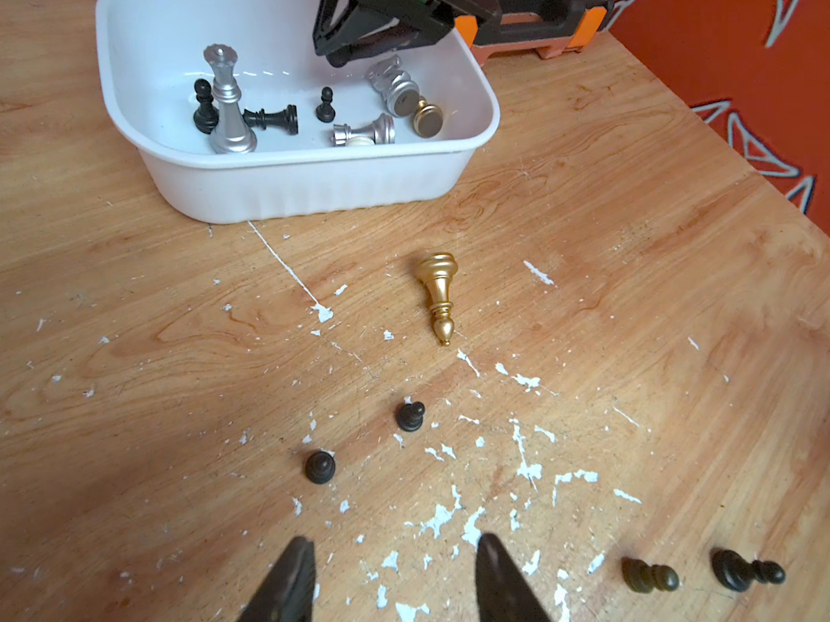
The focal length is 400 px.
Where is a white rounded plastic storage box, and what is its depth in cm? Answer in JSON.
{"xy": [159, 22], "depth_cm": 27.3}
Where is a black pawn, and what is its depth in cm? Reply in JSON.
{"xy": [206, 116], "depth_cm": 28.6}
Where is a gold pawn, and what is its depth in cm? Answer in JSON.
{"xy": [440, 267], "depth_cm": 26.5}
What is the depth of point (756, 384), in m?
0.324
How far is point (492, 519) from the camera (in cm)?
22.7
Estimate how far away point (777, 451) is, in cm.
29.9
